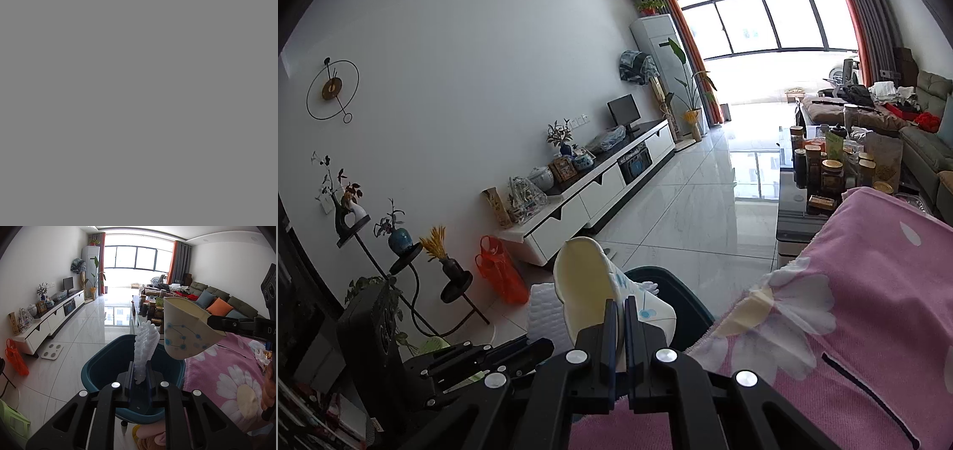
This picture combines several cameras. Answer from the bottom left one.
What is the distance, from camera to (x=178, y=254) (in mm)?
2272

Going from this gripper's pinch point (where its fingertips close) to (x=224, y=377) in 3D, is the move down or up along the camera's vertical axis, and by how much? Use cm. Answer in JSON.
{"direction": "down", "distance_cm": 3.8}

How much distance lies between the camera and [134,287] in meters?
3.73

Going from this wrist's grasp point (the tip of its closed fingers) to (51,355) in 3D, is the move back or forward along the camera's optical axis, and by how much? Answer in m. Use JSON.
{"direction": "forward", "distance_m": 0.705}

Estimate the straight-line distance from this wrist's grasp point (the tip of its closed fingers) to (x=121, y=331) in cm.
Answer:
133.0

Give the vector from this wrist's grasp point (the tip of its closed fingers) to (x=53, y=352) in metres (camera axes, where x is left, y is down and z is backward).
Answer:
(0.942, 0.144, -0.743)

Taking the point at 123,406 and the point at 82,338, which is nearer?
the point at 123,406

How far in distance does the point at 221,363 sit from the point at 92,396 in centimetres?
22.3

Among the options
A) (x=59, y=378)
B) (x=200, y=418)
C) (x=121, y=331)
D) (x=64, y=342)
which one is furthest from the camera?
(x=121, y=331)

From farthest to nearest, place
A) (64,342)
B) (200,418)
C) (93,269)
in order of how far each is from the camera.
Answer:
1. (93,269)
2. (64,342)
3. (200,418)

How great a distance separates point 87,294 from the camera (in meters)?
2.33

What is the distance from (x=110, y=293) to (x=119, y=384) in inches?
137.32

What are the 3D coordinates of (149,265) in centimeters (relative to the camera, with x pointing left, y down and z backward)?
(-39.7, -281.1, -344.1)

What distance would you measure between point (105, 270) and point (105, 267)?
0.13 metres

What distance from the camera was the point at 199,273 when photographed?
2.16m

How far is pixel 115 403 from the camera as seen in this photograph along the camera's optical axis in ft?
0.20

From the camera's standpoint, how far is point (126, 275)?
358.2cm

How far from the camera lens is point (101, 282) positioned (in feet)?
8.44

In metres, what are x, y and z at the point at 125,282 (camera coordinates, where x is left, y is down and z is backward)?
(0.534, -2.110, -3.686)

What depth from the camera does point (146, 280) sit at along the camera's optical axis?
3758 mm

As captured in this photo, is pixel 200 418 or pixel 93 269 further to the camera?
pixel 93 269

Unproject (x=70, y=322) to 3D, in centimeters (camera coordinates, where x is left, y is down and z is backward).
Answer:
(112.6, -23.7, -146.3)

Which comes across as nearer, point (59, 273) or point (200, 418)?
point (200, 418)

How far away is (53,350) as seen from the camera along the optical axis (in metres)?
0.90

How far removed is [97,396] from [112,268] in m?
4.31

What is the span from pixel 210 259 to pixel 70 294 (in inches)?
128.75

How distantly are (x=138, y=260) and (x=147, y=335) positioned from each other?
14.149 feet
